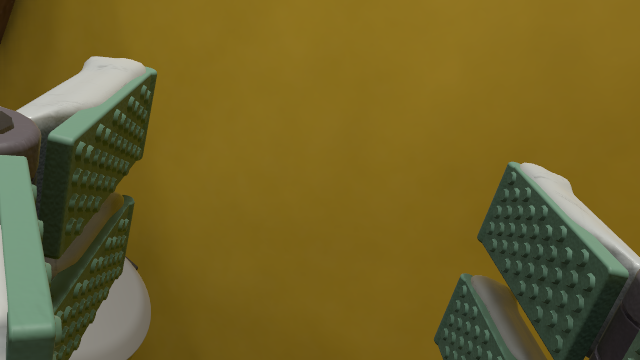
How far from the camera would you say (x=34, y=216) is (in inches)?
2.51

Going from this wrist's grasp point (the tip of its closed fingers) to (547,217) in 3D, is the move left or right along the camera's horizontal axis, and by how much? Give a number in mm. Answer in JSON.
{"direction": "right", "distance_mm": 45}

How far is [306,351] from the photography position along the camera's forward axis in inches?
30.95

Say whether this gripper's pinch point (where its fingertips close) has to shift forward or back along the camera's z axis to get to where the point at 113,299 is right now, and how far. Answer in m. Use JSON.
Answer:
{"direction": "forward", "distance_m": 0.567}

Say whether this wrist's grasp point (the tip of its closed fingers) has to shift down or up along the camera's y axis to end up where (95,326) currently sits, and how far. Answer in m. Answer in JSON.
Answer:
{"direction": "down", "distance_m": 0.145}

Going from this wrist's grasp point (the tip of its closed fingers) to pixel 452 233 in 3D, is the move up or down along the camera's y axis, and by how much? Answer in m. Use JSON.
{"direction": "down", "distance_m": 0.046}

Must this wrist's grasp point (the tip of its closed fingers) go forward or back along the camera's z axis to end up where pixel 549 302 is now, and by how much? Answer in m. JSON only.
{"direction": "back", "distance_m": 0.020}

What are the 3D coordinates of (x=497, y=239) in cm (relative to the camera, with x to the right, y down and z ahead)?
(3.9, 1.3, 13.3)

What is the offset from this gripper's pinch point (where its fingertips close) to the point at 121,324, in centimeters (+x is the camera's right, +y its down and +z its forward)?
(-22.1, 14.9, 55.2)

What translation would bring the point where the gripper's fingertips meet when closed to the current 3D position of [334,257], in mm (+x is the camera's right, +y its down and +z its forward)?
(20, 81, 610)

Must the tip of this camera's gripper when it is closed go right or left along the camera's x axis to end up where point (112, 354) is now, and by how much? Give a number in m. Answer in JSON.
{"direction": "left", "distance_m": 0.222}

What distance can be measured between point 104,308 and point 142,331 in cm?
5.6

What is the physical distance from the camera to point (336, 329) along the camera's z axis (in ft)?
2.497

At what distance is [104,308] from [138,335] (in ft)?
0.169

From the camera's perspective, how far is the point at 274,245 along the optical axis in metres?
0.767

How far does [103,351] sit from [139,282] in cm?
12.2

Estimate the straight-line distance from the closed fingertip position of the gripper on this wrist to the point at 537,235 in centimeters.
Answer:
4.6

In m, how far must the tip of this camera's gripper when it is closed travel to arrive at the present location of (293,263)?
0.641

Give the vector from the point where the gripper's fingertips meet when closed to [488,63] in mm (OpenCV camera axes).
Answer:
(174, -132, 490)

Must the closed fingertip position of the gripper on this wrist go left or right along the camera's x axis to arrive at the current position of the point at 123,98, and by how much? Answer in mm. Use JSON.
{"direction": "left", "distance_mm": 32}
